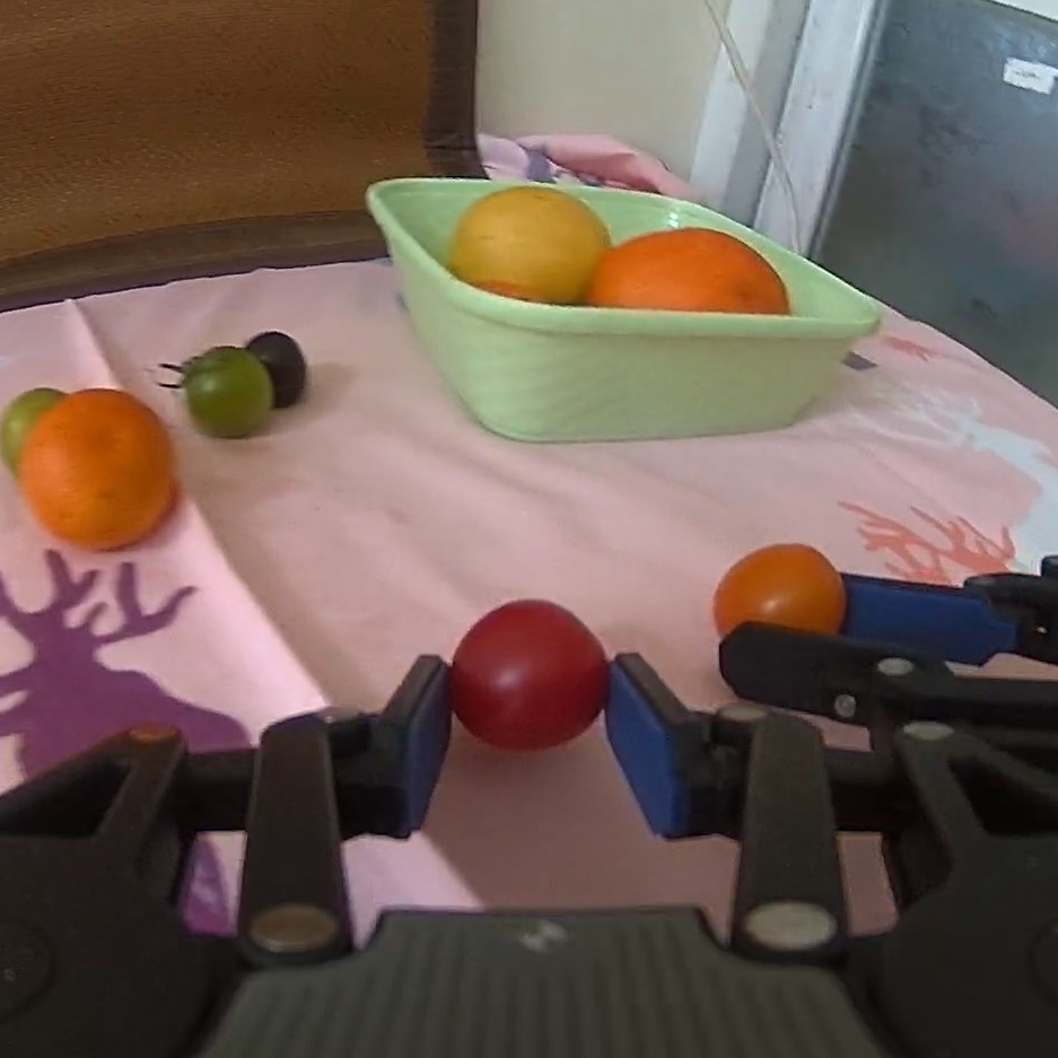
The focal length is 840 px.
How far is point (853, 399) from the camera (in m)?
0.362
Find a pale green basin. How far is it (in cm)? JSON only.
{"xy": [634, 369], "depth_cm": 26.4}
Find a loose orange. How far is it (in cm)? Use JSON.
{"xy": [97, 468], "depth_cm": 18.1}
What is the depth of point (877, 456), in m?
0.317
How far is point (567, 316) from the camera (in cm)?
23.7
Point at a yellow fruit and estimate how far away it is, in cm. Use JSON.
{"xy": [531, 244], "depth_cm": 30.4}
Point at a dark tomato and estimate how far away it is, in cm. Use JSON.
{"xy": [280, 366], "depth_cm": 26.7}
